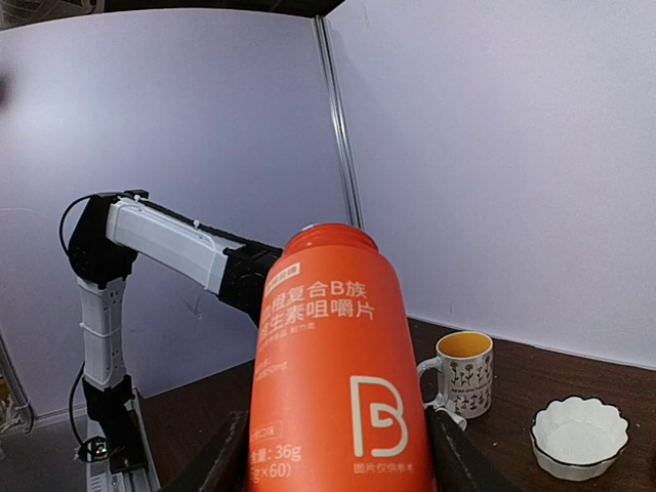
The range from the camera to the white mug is 44.4cm.
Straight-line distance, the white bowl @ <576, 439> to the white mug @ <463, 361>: 20.6cm.
